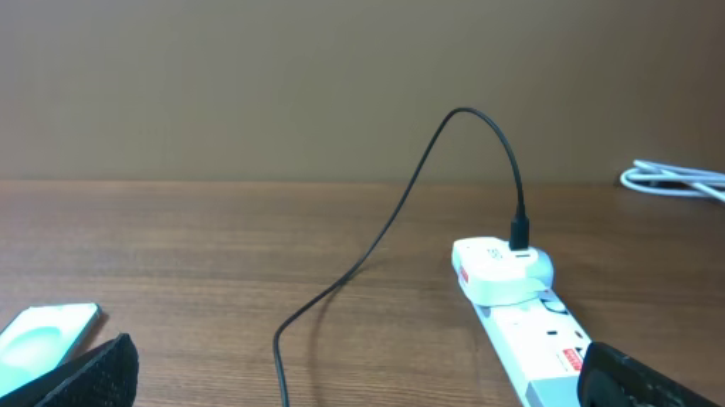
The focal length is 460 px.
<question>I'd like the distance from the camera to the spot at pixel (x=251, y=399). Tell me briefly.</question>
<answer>Estimated at 31.8 cm.</answer>
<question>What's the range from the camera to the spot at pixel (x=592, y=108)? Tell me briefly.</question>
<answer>59.2 cm from the camera.</answer>
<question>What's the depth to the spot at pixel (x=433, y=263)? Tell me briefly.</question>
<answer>Looks like 46.7 cm.</answer>
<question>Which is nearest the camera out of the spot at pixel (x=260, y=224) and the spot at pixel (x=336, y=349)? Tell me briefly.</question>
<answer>The spot at pixel (x=336, y=349), by the look of it.</answer>
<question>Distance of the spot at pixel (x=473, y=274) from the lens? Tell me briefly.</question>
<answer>Around 36.6 cm.</answer>
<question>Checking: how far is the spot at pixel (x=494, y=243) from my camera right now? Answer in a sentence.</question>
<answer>It's about 41.3 cm away.</answer>
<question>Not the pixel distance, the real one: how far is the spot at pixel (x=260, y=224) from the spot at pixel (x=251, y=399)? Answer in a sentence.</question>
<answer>That's roughly 25.5 cm.</answer>
